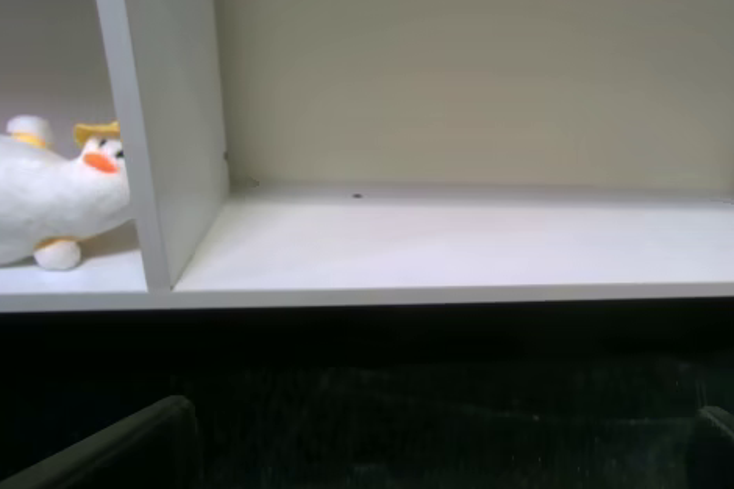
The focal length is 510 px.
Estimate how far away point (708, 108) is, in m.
0.499
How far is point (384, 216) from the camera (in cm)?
41.6
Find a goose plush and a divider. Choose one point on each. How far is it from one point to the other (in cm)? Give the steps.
Goose plush: pixel (24, 202), depth ~ 28.0 cm
Divider: pixel (156, 124), depth ~ 27.3 cm
Difference across the image ~ 8.8 cm
Depth difference = 28.0 - 27.3 = 0.7 cm
Straight-line distance = sqrt(difference across the image**2 + depth difference**2) = sqrt(8.8**2 + 0.7**2) = 8.8 cm
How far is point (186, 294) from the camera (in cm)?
29.6
